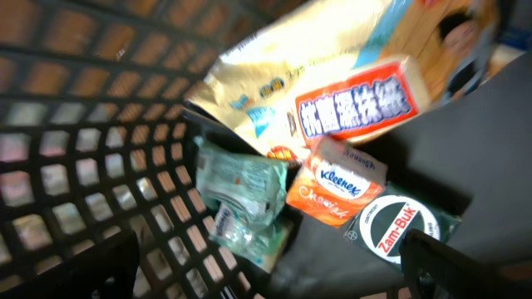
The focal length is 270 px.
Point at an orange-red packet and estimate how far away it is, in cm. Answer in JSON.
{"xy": [341, 178], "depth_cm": 18.6}
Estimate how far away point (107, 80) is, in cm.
17.2
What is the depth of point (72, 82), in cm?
15.8
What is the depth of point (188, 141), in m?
0.306
